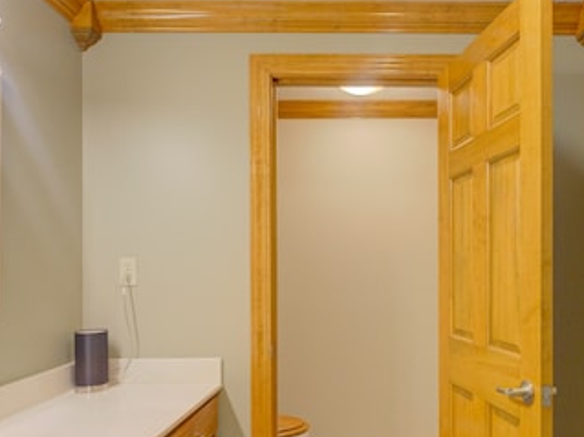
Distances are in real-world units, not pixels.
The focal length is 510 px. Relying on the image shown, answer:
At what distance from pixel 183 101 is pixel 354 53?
0.73m

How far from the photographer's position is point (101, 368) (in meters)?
2.03

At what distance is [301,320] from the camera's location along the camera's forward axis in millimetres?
3238

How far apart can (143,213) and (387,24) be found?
1267mm

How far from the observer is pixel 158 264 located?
222 cm

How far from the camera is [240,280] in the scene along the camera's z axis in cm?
216

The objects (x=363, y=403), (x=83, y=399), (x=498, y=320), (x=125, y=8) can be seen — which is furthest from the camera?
(x=363, y=403)

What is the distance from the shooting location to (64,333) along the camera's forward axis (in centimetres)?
210

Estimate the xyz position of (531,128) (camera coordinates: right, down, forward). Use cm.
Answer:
(66, -25, 133)

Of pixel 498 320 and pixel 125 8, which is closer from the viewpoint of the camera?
pixel 498 320

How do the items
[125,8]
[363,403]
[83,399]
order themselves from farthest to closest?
[363,403]
[125,8]
[83,399]

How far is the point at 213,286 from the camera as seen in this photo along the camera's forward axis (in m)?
2.18

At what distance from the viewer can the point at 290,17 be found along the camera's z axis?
7.20 feet

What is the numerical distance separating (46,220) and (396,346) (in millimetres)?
2043

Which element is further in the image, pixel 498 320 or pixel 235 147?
pixel 235 147

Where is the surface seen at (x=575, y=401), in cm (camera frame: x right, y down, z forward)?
(118, 76, 190)

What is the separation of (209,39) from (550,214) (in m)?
1.58

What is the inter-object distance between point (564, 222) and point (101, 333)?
189 centimetres

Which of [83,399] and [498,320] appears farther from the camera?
[83,399]

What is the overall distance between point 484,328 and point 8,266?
1.57 metres

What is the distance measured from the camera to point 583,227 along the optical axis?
6.48 feet

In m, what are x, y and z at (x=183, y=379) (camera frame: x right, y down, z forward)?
(-0.42, 0.66, 2.13)

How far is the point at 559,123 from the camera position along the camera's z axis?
2040 millimetres
